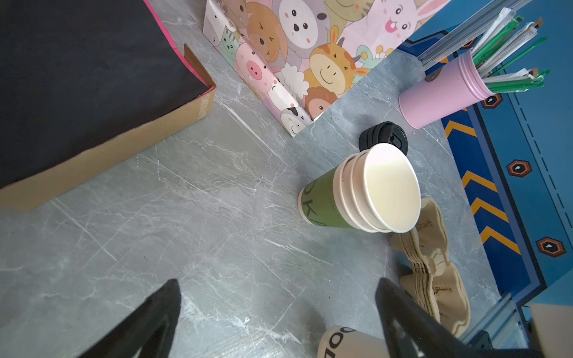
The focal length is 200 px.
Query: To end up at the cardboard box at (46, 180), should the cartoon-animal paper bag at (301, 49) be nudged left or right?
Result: Left.
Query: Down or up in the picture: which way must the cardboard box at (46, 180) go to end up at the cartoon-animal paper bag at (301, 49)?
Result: Up.
